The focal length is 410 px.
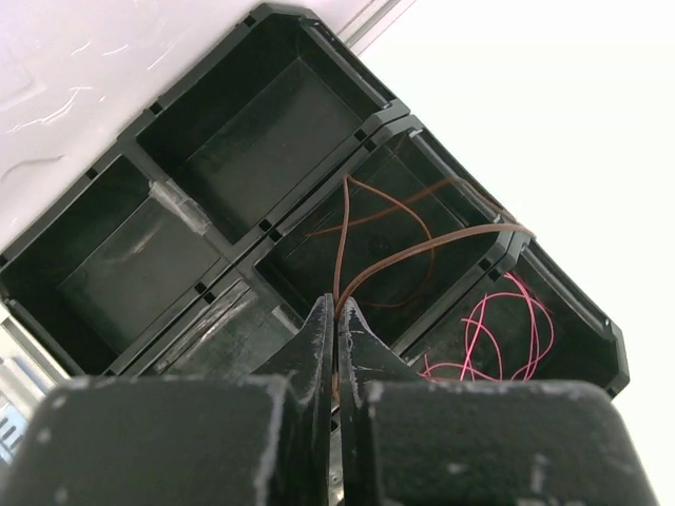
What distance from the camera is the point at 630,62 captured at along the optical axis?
0.355 m

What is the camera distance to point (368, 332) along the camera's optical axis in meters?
0.108

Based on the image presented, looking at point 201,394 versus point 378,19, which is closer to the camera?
point 201,394

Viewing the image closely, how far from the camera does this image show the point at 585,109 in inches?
14.00

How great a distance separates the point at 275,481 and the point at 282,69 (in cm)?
37.0

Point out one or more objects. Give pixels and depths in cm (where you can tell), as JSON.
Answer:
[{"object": "black tray", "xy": [391, 111], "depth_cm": 30.2}, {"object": "pink-red cable", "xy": [506, 327]}, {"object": "thin brown-red cable", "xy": [422, 248]}]

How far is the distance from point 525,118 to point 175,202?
296mm

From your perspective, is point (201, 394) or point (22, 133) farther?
point (22, 133)

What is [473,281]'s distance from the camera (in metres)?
0.276

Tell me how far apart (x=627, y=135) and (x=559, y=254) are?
119 mm

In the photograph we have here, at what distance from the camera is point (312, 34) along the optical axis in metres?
0.321

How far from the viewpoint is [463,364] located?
1.149 feet

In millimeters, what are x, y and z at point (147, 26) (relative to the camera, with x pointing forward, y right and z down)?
(233, -111, -131)

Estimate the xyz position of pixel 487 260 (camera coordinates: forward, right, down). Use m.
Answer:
(0.276, 0.098, 0.003)

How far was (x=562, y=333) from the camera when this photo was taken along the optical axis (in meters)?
0.349

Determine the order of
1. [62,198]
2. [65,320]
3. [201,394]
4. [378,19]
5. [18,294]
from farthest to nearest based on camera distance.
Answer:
[378,19]
[65,320]
[18,294]
[62,198]
[201,394]

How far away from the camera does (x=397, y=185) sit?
358mm

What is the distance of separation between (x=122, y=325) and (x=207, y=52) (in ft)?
0.787
